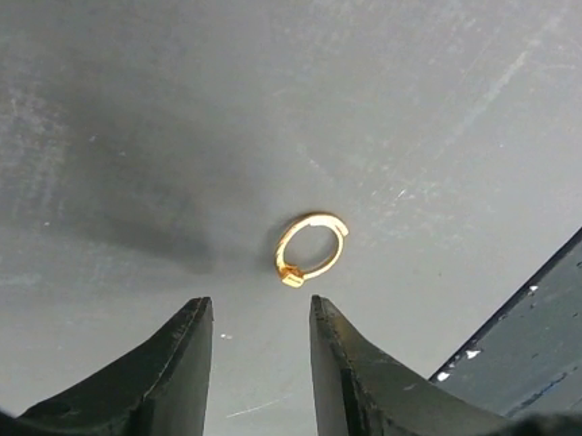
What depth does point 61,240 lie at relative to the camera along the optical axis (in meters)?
0.136

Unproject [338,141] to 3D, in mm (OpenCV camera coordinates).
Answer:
(12, -20, 140)

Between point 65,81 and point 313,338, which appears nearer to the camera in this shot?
point 65,81

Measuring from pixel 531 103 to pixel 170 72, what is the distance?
3.84 inches

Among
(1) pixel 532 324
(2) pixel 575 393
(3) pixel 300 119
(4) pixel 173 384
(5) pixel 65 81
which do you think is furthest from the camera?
(2) pixel 575 393

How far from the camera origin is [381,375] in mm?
90

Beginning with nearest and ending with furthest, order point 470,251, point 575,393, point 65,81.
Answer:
point 65,81, point 470,251, point 575,393

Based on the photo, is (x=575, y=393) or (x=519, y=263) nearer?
(x=519, y=263)

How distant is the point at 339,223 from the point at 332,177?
0.016 m

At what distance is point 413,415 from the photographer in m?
0.070

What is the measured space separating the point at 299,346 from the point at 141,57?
0.119m

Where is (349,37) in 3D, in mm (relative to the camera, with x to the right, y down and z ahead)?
(13, -41, 123)

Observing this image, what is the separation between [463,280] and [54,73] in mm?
148

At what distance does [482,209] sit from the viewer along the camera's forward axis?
17.1 cm

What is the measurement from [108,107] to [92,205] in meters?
0.028

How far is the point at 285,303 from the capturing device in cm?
17.6

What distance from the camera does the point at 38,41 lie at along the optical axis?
10.5 centimetres

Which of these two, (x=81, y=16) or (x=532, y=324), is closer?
(x=81, y=16)

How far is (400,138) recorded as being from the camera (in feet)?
0.476

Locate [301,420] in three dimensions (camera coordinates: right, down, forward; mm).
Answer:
(5, 89, 228)

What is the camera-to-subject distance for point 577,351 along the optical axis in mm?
240

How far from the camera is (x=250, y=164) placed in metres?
0.137

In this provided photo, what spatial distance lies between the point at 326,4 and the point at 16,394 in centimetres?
15.6
